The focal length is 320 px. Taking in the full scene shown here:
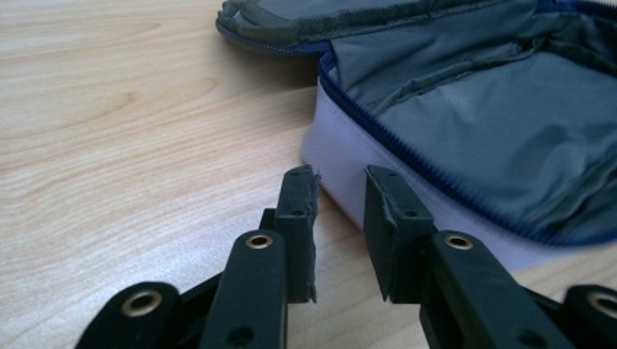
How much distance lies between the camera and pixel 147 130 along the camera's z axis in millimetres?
151

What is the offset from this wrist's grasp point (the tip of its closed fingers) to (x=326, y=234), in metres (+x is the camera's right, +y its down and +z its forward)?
(-0.003, 0.018, 0.016)

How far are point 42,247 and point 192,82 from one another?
10.4cm

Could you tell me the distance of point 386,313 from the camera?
0.379 ft

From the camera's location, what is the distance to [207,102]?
16.7 centimetres

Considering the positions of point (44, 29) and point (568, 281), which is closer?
point (568, 281)

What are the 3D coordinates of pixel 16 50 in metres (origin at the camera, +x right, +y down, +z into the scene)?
(-0.159, -0.068, 0.172)

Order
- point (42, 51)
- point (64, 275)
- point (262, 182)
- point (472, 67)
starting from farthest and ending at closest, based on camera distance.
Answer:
point (472, 67) > point (42, 51) > point (262, 182) > point (64, 275)

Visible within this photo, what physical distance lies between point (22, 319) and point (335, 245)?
0.108m

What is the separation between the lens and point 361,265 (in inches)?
4.93

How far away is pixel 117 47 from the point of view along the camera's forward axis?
0.184m

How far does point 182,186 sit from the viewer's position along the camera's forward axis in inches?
5.35

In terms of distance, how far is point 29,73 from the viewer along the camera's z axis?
0.163 m

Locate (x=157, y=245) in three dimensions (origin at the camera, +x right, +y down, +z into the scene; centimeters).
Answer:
(-5.7, 2.7, 12.0)

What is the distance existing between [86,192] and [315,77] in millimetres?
131

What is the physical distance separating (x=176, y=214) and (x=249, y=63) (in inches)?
4.17

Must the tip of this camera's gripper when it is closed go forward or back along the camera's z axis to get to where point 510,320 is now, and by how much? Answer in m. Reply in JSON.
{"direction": "back", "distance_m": 0.062}

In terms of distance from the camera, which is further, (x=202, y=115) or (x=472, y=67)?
(x=472, y=67)

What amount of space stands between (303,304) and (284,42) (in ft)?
0.357

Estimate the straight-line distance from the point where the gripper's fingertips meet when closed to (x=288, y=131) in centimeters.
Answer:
6.1

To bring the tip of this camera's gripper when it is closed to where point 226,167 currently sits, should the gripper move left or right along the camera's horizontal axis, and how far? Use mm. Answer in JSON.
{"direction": "left", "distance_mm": 48}

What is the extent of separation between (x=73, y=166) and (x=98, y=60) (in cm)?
7.5

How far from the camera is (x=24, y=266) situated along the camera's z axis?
0.110 m

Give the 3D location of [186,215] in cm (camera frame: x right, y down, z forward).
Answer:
(-4.9, 1.7, 12.8)

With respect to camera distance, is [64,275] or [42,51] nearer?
[64,275]

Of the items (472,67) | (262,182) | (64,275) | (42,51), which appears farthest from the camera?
(472,67)

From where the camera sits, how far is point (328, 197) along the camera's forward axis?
131 mm
